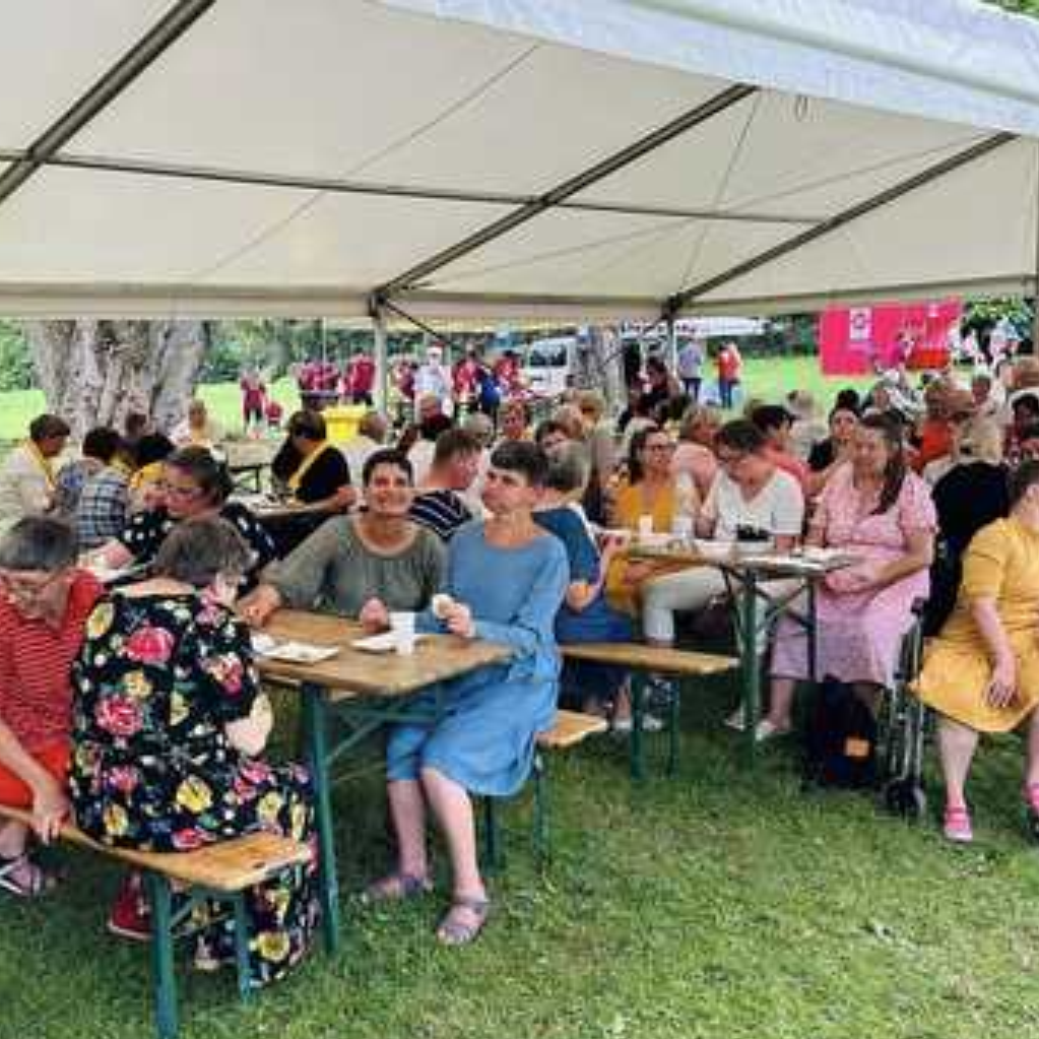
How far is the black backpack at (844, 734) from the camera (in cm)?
444.5
